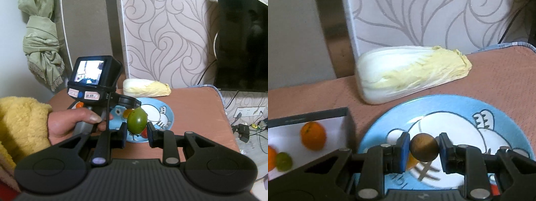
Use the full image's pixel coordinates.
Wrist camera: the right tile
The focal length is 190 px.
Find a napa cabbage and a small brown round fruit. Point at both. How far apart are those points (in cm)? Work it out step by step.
Napa cabbage: at (412, 72), depth ≈ 27.0 cm
Small brown round fruit: at (424, 147), depth ≈ 12.8 cm
Difference in the image plane ≈ 6.9 cm
Depth difference = 27.0 − 12.8 = 14.2 cm
Total distance = √(difference in the image plane² + depth difference²) = √(6.9² + 14.2²) = 15.8 cm
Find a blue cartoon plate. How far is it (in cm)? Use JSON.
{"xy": [501, 119], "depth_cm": 23.4}
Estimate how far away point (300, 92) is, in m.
0.32
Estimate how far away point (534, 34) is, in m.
0.43
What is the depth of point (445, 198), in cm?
6.0
